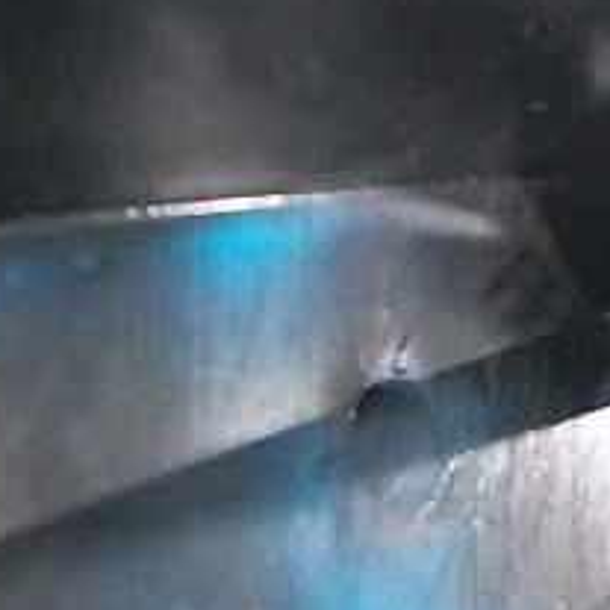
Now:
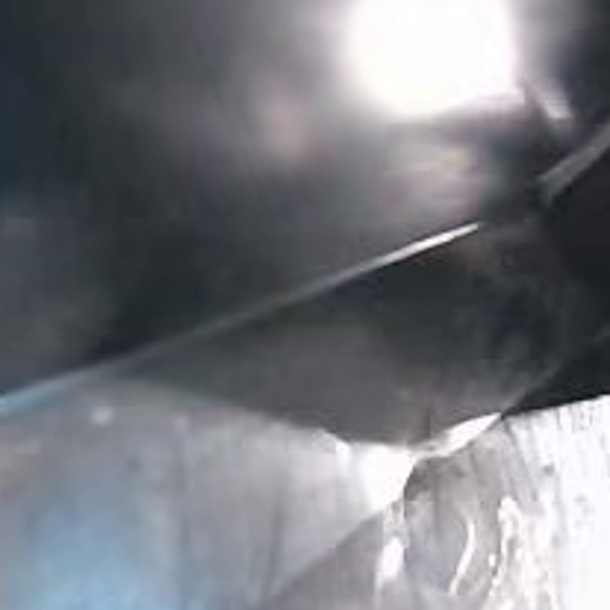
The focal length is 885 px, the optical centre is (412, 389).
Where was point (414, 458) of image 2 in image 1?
moved
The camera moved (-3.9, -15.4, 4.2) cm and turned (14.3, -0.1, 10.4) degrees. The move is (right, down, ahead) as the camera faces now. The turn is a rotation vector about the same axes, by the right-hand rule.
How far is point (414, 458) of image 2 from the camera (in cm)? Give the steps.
In image 1: it moved, so can't triangulate
Depth ≈ 9.0 cm
